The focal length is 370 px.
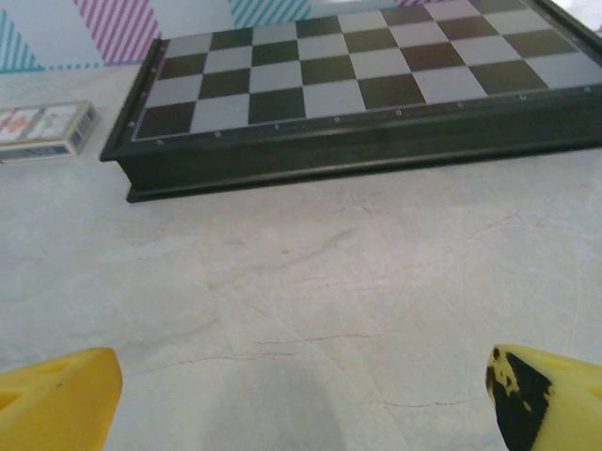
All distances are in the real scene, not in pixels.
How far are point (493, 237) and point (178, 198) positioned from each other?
0.211 m

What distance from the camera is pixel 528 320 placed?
18.4cm

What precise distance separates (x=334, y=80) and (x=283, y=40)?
3.38 inches

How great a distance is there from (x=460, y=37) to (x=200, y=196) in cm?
24.1

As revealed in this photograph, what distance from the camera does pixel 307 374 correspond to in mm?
180

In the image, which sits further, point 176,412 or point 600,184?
point 600,184

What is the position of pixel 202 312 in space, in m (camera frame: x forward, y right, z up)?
(0.207, -0.053, -0.048)

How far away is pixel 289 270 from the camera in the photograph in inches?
8.63

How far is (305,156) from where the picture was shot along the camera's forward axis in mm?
250

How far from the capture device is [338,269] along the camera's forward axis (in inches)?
8.51

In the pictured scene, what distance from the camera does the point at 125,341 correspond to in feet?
0.658

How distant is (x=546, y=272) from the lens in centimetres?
20.0

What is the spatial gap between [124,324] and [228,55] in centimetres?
23.3

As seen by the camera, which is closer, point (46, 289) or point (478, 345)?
point (478, 345)

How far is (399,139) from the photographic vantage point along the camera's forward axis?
0.245 metres

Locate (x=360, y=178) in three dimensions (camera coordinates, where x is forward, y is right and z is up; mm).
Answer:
(262, 45, 34)

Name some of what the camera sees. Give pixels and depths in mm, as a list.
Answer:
- black-and-white chessboard [357, 85]: 265 mm
- small card box [42, 127]: 319 mm
